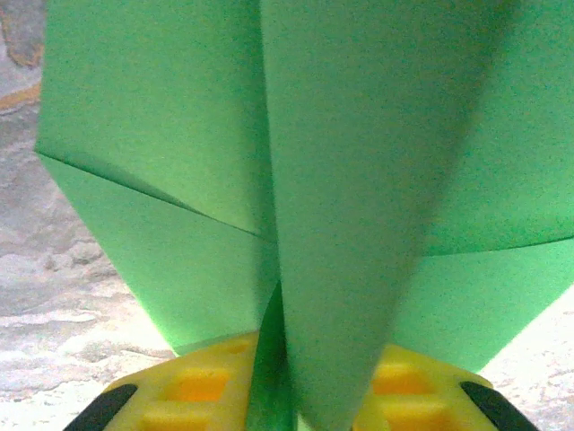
* **the surface at 45,270 depth from viewpoint:** 78 mm
* **range the surface at 69,21 to the surface at 216,230:** 46 mm
* **the surface at 38,359 distance to camera:** 86 mm
* **the surface at 149,35 camera depth:** 63 mm
* **distance camera to the surface at 69,21:** 61 mm
* **depth reading for the surface at 42,84:** 64 mm
* **the surface at 556,216 z-depth:** 84 mm
